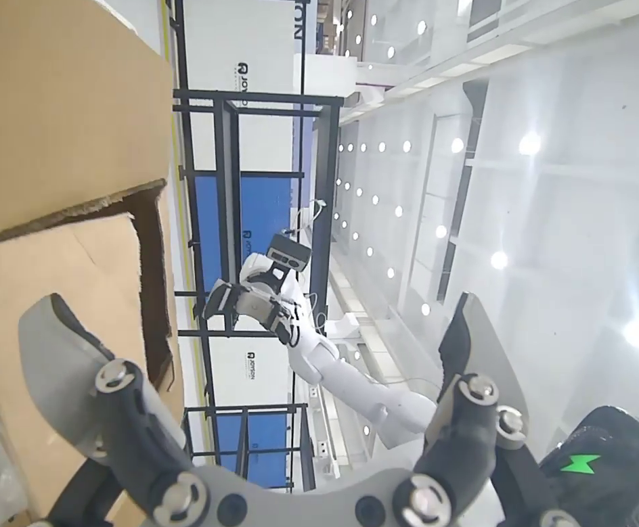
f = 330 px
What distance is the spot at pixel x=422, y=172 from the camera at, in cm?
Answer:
549.0 centimeters
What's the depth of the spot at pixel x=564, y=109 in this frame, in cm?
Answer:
399.9 centimeters
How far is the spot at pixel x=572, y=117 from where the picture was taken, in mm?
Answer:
3966 millimeters
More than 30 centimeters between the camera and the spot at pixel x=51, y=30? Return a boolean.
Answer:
False
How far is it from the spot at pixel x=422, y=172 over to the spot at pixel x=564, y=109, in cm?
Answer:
200.8 centimeters
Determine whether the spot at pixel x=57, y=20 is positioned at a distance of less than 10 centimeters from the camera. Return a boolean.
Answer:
False
